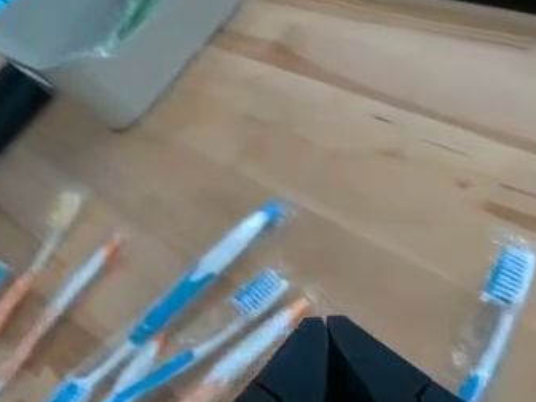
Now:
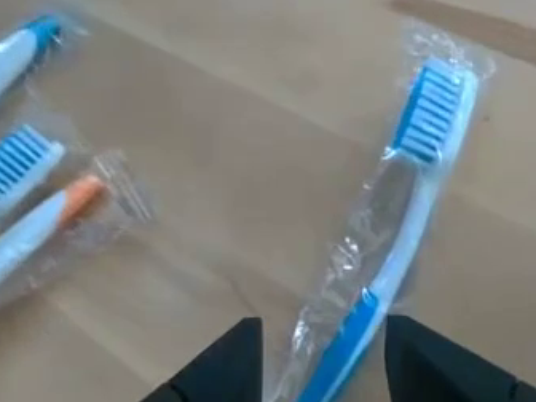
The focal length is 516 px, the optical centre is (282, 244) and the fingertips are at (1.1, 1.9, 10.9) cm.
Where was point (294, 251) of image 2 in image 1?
[427, 348]
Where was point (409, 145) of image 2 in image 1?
[496, 294]
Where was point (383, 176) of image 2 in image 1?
[480, 309]
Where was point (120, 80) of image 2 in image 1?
[319, 244]
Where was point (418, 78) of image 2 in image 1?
[501, 257]
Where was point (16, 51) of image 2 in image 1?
[258, 225]
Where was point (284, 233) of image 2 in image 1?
[421, 338]
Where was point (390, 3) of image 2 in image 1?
[482, 207]
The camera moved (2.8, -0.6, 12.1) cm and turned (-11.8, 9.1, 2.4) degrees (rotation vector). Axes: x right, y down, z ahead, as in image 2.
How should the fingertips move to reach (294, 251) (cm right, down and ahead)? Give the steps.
Match in image 1: (427, 348)
Lens distortion: small
Corrected for the turn = (427, 348) rotated by (11.8, -9.1, -2.4) degrees = (341, 235)
Parallax in x = 341 − 294 = 47 px
Pixels from centre = 341 − 282 = 59 px
Depth = (focal length × move right − pixels from centre × move ahead) ÷ parallax = (516 × 2.8 − 59 × 12.1) ÷ 47 = (1444.8 − 713.9) ÷ 47 = 730.9 ÷ 47 = 15.6 cm
Right of the camera = (x − centre x) × depth ÷ focal length = (294 − 282) × 15.6 ÷ 516 = 0.4 cm
Down from the camera = (y − centre y) × depth ÷ focal length = (251 − 244) × 15.6 ÷ 516 = 0.2 cm
From the fingertips = (right, down, depth) − fingertips = (0.4, 0.2, 15.6) − (1.1, 1.9, 10.9) = (-0.7, -1.7, 4.7) cm
Between the fingers? no
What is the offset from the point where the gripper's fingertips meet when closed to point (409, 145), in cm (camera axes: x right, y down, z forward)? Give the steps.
Match in image 1: (496, 294)
Lens distortion: small
Corrected for the turn = (496, 294) rotated by (11.8, -9.1, -2.4) degrees = (405, 180)
Parallax in y = 180 − 145 = 35 px
Pixels from centre = 180 − 244 = -64 px
Depth = (focal length × move down − pixels from centre × move ahead) ÷ parallax = (516 × (-0.6) − (-64) × 12.1) ÷ 35 = (-309.6 − (-774.4)) ÷ 35 = 464.8 ÷ 35 = 13.3 cm
Right of the camera = (x − centre x) × depth ÷ focal length = (409 − 282) × 13.3 ÷ 516 = 3.3 cm
Down from the camera = (y − centre y) × depth ÷ focal length = (145 − 244) × 13.3 ÷ 516 = -2.6 cm
From the fingertips = (right, down, depth) − fingertips = (3.3, -2.6, 13.3) − (1.1, 1.9, 10.9) = (2.2, -4.5, 2.4) cm
Between the fingers? no
